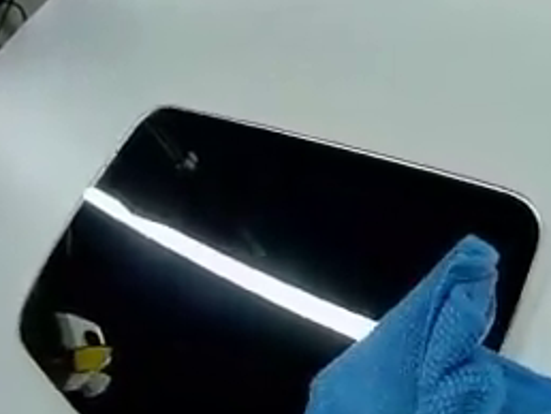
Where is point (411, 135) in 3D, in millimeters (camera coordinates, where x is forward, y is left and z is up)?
(186, -58, 31)

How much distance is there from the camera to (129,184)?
239 millimetres

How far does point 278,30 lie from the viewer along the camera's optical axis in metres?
0.28

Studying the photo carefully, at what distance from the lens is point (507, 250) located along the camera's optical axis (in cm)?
13.6

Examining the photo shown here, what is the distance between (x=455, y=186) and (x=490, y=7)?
13.5 cm

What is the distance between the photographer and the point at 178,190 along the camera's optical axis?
218mm

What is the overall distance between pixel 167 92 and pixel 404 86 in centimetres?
15.5

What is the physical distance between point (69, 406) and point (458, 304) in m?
0.18

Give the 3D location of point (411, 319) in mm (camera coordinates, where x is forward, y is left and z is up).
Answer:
(108, -34, -29)

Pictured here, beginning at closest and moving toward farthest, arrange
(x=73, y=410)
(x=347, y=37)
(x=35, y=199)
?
(x=73, y=410) < (x=347, y=37) < (x=35, y=199)

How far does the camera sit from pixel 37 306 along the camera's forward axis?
0.22 metres

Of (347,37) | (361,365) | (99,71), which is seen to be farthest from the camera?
(99,71)

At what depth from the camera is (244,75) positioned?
25.8 centimetres

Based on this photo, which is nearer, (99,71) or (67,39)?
(99,71)

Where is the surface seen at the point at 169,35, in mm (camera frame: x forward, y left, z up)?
(335, 91, 134)

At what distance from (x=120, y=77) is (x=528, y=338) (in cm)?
32.2

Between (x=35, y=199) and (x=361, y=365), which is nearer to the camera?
(x=361, y=365)

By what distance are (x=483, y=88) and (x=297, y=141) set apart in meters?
0.09

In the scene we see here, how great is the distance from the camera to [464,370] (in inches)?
3.57

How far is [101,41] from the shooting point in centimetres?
39.7

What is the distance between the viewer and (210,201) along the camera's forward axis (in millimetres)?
205

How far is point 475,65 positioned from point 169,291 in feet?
0.58

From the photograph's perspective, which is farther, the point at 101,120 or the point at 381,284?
the point at 101,120
